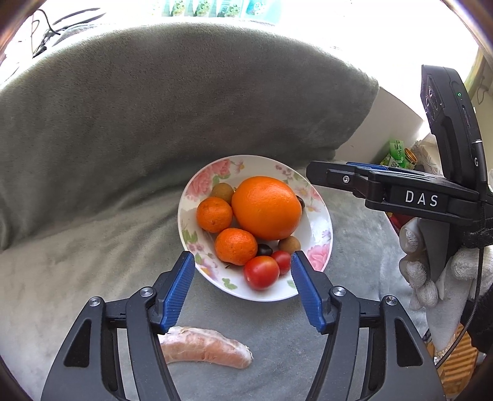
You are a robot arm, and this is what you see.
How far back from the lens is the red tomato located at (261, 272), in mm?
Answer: Roughly 157 mm
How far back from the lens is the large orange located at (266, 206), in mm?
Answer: Roughly 176 mm
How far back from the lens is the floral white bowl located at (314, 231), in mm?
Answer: Roughly 219 mm
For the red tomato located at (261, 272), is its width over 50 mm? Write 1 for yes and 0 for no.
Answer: 0
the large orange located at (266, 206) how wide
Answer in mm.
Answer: Roughly 72 mm
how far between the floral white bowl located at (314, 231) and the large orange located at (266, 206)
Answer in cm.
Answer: Roughly 8.4 cm
